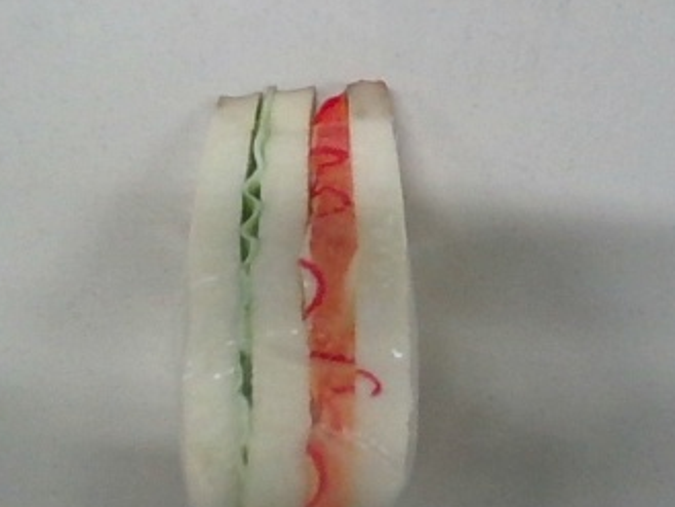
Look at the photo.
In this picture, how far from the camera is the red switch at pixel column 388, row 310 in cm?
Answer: not in view
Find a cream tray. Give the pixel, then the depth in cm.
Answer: not found
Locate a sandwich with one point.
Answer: column 294, row 409
